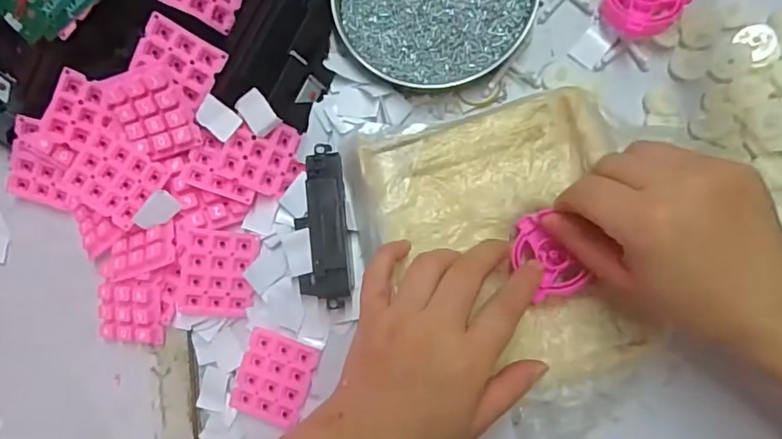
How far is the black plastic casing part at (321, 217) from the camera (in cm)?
34.6
